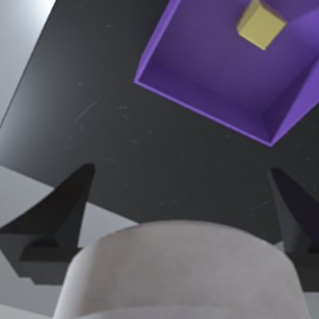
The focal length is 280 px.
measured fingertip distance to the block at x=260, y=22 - 179 mm.
